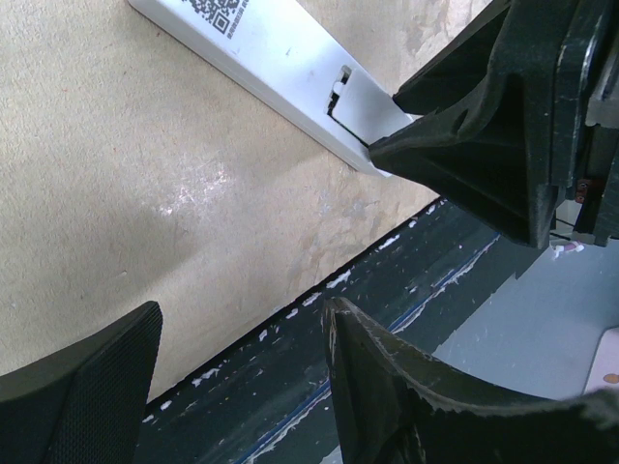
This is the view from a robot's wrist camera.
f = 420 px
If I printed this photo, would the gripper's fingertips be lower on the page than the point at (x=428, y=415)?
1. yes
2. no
2
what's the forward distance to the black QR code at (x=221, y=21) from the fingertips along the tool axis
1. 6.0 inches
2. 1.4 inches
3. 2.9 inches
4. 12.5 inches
3
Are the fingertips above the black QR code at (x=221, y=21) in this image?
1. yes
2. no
2
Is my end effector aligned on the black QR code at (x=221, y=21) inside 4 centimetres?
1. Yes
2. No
2
